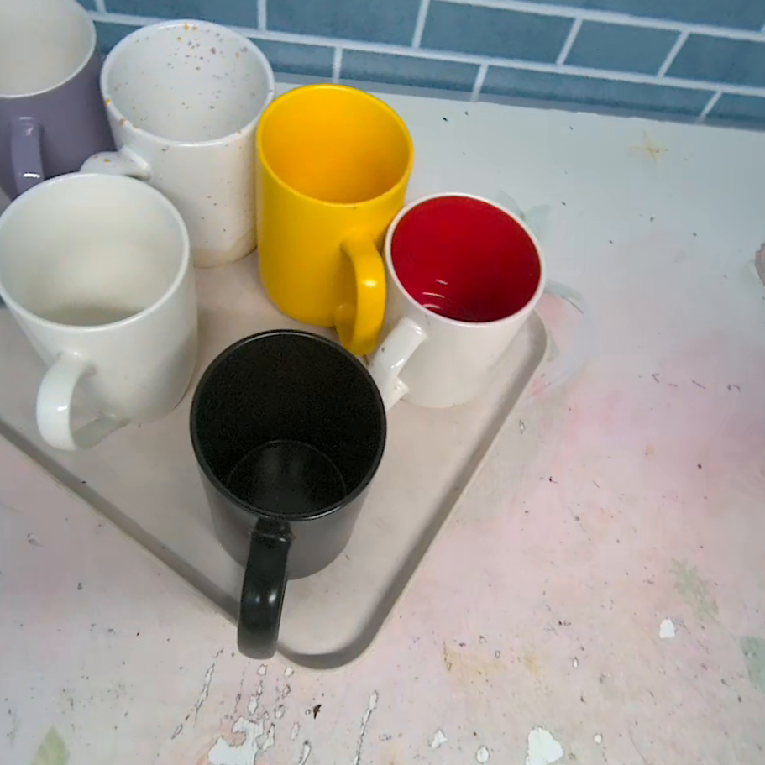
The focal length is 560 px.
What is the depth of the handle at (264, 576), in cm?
22.2
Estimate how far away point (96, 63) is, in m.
0.317
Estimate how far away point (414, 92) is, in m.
0.487
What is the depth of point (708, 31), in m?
0.461
